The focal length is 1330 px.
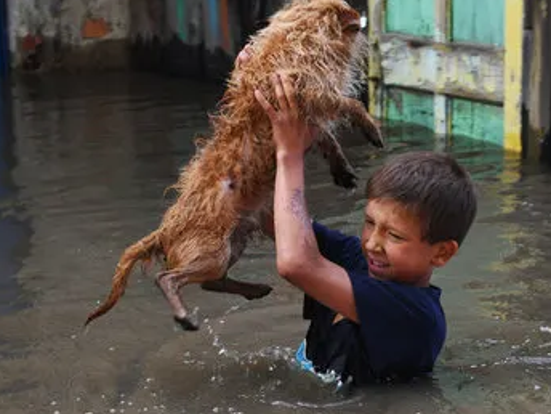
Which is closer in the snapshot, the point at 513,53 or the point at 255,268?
the point at 255,268

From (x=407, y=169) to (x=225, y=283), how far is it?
24.5 inches

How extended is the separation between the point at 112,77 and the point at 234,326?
196 inches

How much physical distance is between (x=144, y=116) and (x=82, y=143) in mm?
725

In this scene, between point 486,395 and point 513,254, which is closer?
point 486,395

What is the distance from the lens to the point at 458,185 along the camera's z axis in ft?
11.2

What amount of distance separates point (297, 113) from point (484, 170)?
2926 mm

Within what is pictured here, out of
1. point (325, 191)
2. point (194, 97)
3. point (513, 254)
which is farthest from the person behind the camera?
point (194, 97)

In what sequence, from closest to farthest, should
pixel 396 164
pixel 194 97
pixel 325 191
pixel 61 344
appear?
pixel 396 164 → pixel 61 344 → pixel 325 191 → pixel 194 97

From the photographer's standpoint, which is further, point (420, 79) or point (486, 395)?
point (420, 79)

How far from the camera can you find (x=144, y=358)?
407cm

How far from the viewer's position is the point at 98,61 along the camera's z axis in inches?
367

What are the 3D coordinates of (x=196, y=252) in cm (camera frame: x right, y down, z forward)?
(-21, 12, 351)

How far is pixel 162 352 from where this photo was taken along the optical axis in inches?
163

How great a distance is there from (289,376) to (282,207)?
69cm

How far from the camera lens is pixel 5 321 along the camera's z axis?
442 centimetres

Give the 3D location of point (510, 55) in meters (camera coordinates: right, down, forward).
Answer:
(1.10, -0.71, 6.23)

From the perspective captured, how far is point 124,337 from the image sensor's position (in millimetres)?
4257

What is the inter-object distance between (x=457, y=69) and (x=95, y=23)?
3432 millimetres

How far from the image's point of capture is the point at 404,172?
134 inches

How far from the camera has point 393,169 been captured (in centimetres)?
342

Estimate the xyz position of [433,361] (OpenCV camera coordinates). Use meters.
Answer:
(0.44, 0.43, 3.70)

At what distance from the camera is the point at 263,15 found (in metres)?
8.13
